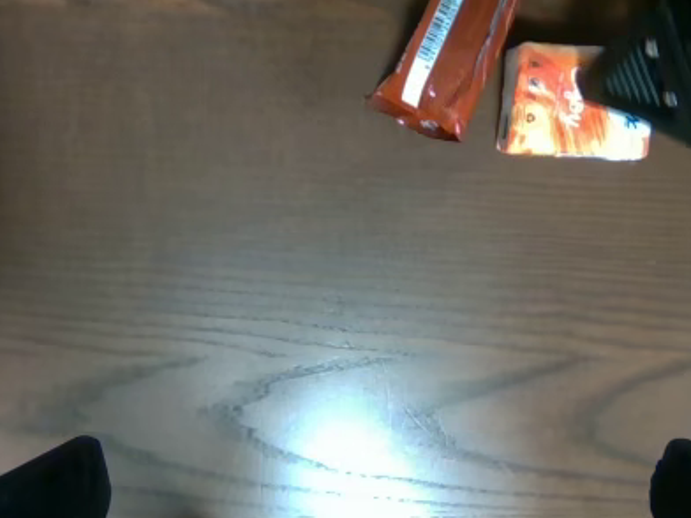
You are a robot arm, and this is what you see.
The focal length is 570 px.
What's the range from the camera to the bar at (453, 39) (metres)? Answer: 0.273
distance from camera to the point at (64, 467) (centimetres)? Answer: 8.6
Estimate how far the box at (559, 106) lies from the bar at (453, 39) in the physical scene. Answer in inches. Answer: 2.4
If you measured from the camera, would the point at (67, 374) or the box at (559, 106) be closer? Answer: box at (559, 106)
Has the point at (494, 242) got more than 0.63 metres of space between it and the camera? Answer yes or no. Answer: No
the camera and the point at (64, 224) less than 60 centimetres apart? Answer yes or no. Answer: Yes
